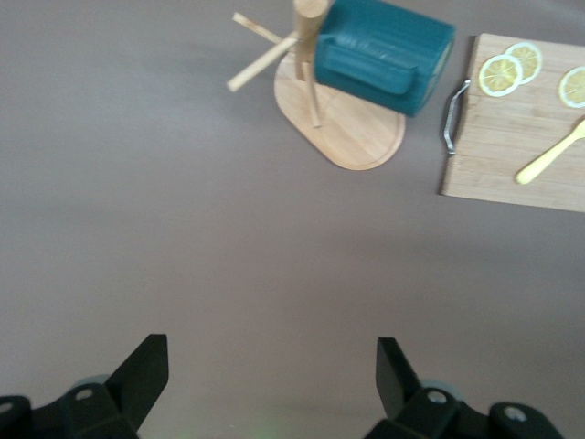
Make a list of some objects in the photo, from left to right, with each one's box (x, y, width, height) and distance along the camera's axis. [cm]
1. wooden cutting board: [274, 54, 132, 116]; 54.4 cm
2. teal mug: [314, 0, 141, 116]; 27.1 cm
3. wooden cutting board: [442, 34, 143, 178]; 54.2 cm
4. lemon slice: [479, 55, 44, 42]; 52.1 cm
5. lemon slice: [505, 42, 37, 43]; 51.7 cm
6. wooden spoon: [516, 119, 69, 66]; 54.8 cm

